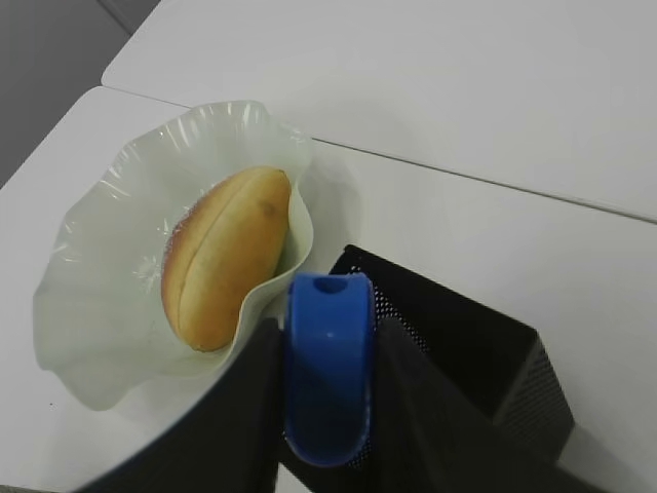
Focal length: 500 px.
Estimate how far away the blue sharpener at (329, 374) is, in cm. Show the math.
Physical span ≈ 4.1 cm
Opposite edges: (329, 275), (329, 466)
Apparent span = 466 − 275 = 191 px
Depth = focal length × physical span / apparent span = 500 × 4.1 / 191 = 10.7 cm
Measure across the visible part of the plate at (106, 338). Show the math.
Physical span ≈ 21.1 cm
Opposite edges: (69, 392), (275, 120)
Apparent span = √((275 − 69)² + (392 − 120)²) = 341 px
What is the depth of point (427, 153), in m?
0.33
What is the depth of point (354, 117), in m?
0.38
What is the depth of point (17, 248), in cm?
51.3
